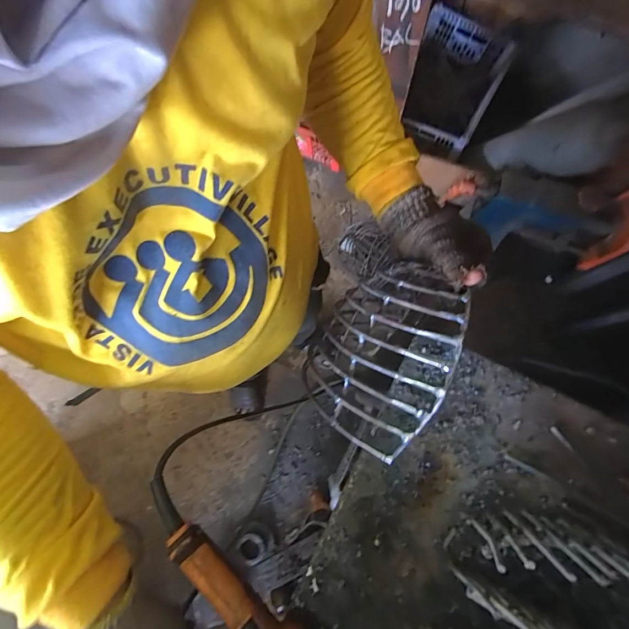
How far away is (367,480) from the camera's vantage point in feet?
1.188

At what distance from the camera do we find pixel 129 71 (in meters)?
0.131

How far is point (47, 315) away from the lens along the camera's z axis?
20.0cm

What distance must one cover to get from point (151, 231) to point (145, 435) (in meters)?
1.219

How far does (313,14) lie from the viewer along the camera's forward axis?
0.651ft

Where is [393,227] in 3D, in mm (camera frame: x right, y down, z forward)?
(87, -96, 394)

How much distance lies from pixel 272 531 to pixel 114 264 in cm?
114.7

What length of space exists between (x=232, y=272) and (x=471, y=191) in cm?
96.6

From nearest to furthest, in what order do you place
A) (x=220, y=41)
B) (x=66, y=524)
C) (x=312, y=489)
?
(x=220, y=41)
(x=66, y=524)
(x=312, y=489)

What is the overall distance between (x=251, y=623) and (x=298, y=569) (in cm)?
77.0

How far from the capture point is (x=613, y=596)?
342 mm

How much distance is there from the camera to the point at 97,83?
0.131m

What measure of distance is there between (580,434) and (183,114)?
17.35 inches

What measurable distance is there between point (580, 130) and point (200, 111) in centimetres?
99.5

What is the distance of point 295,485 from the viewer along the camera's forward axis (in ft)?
3.889

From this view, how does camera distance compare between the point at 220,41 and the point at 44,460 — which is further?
the point at 44,460

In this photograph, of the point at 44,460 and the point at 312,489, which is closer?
the point at 44,460

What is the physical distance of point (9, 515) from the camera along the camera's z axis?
0.261m

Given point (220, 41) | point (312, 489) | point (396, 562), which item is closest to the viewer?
point (220, 41)

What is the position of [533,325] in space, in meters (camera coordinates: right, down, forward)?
(0.850, 0.044, 1.395)

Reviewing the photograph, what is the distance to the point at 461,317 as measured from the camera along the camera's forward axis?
30.9cm

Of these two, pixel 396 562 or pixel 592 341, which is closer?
pixel 396 562

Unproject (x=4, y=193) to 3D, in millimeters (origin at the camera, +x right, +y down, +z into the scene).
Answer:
(-108, -42, 125)
